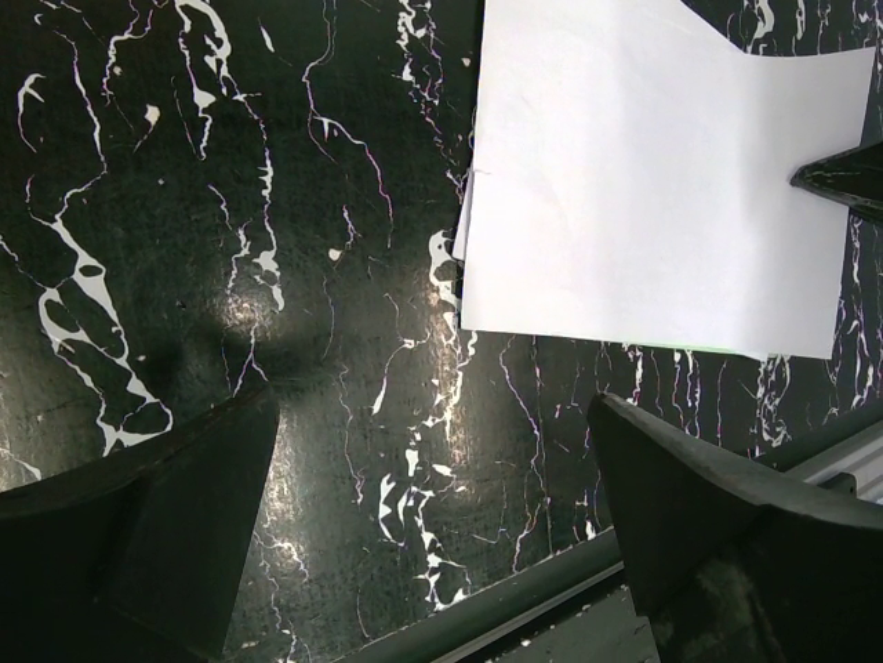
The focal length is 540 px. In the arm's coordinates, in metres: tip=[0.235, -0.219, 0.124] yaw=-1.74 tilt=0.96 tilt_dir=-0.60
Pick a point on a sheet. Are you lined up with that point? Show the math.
Sheet: at (636, 214)
Where the gripper would land if it went straight down: (312, 371)
Gap right in the image ~ 0.210 m
Gap up in the image ~ 0.094 m
Image right, in the arm's axes = (cos(yaw), sin(yaw)) = (cos(-1.74), sin(-1.74)) = (-0.168, -0.986)
Image up, in the arm's axes = (-sin(yaw), cos(yaw)) = (0.986, -0.168)
Move = gap right * image right + gap up * image up = 0.210 * (-0.168, -0.986) + 0.094 * (0.986, -0.168) = (0.057, -0.223) m
Goal = tip + move = (0.235, -0.219) + (0.057, -0.223) = (0.292, -0.442) m
Length of the move = sqrt(0.057**2 + (-0.223)**2) = 0.230 m
Lined up (within 0.02 m)? 0.230 >= 0.02, so no
